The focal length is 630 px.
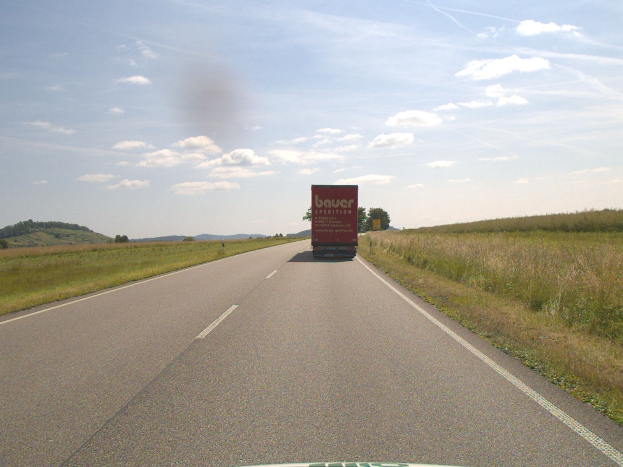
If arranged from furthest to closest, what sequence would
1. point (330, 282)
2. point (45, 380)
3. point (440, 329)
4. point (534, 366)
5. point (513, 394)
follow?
point (330, 282) > point (440, 329) > point (534, 366) > point (45, 380) > point (513, 394)

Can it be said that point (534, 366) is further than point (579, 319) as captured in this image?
No

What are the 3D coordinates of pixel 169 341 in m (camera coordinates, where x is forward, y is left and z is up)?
(8.95, 2.00, -1.46)

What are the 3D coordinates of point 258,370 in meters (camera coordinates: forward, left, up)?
(7.06, 0.59, -1.46)

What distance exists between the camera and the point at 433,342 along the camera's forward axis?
351 inches

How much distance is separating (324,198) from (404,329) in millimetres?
23790

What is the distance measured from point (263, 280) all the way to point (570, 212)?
2371cm

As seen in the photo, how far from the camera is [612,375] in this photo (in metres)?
6.55

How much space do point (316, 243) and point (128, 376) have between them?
1058 inches

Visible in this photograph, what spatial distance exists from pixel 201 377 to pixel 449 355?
3.21 meters

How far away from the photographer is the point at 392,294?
15.9 m

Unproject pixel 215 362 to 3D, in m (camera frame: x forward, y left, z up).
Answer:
(7.50, 1.14, -1.47)

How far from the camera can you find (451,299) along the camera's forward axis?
1455 cm

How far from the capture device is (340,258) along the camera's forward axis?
33690 millimetres

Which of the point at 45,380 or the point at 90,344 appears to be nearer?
the point at 45,380

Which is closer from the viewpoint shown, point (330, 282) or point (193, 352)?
point (193, 352)

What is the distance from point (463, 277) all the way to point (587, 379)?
1311 centimetres

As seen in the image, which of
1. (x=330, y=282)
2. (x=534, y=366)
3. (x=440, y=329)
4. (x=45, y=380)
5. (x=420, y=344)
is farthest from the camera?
(x=330, y=282)

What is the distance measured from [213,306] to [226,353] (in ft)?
16.7

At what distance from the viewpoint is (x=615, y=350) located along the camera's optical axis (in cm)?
781

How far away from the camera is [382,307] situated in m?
12.9

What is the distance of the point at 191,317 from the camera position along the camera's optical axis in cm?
1157

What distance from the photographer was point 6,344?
30.1 feet
